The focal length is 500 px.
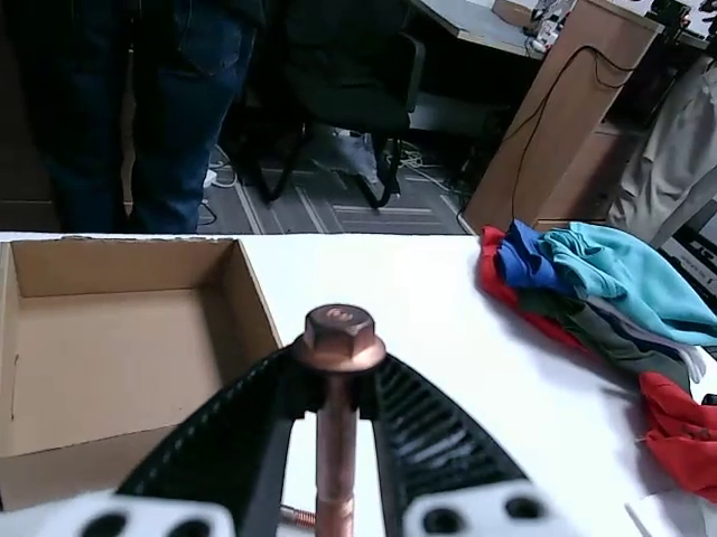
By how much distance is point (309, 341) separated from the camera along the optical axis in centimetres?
12.2

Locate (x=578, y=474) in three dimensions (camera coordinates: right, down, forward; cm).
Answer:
(17.3, 16.4, 40.0)

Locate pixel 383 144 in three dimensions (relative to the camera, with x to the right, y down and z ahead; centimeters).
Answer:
(10.4, -51.3, 212.6)

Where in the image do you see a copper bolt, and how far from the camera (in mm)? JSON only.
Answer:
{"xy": [337, 449], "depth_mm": 134}

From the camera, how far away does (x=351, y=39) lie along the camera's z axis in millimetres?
1709

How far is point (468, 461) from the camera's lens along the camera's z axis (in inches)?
3.44

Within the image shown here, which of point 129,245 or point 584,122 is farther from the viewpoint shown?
point 584,122

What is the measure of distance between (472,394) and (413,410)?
35.6cm

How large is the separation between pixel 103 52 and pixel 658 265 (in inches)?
34.79

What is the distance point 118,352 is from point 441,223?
1.78 meters

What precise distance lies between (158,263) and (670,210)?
174.6cm

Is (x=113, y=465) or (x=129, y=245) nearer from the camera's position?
(x=113, y=465)

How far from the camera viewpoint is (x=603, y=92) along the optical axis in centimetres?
151.1

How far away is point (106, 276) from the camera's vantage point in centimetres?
40.1

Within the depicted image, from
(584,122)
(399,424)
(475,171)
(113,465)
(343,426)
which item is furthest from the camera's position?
(475,171)

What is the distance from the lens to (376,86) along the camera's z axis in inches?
71.85

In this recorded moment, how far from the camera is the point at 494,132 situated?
2178 mm

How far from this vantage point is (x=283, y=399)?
0.11 metres
